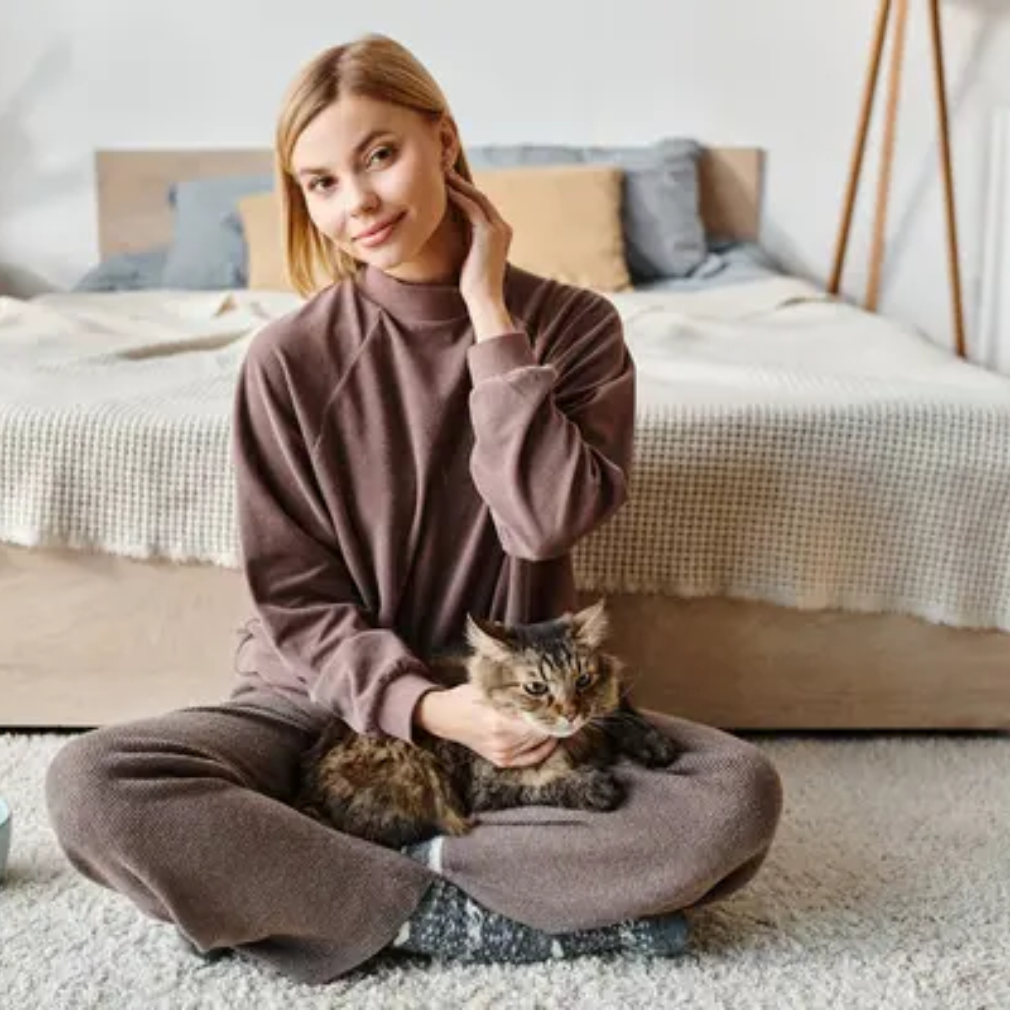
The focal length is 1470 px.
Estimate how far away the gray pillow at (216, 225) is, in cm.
347.1
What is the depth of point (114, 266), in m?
3.564
